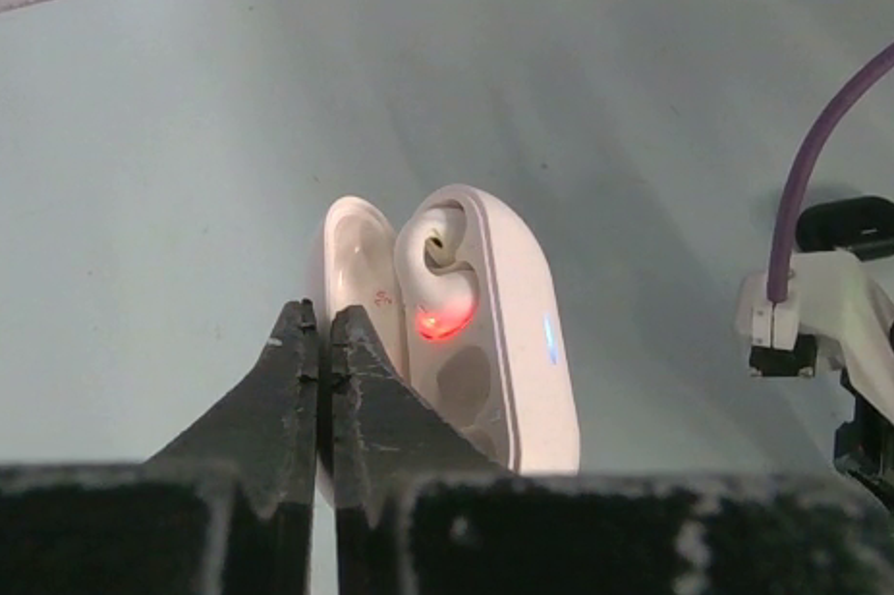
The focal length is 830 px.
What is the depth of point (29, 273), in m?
0.49
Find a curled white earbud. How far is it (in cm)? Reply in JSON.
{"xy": [433, 277], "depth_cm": 15.3}
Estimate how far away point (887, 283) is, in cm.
48.8
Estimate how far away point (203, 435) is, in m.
0.09
